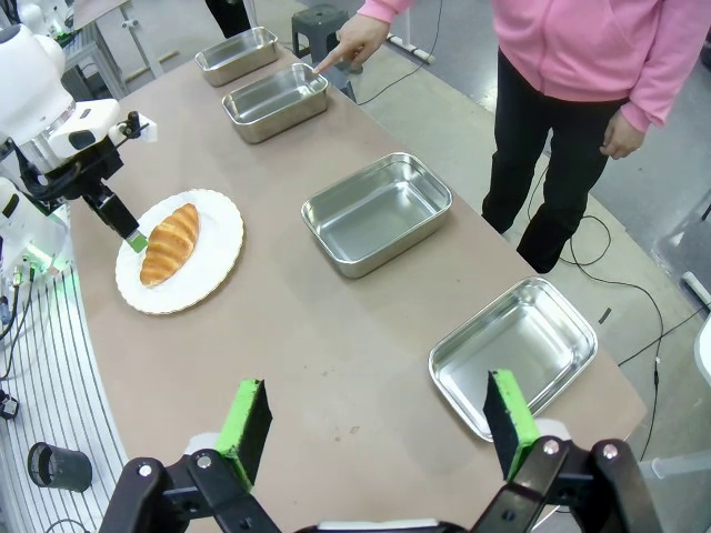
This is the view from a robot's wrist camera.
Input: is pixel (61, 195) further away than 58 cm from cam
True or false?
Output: False.
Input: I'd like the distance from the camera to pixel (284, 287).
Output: 54.1 cm.
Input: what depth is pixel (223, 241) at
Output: 57.7 cm.
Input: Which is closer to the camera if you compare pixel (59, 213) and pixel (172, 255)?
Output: Pixel (172, 255).
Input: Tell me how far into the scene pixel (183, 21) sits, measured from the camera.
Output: 275.4 cm.
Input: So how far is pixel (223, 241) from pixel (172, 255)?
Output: 8.1 cm.
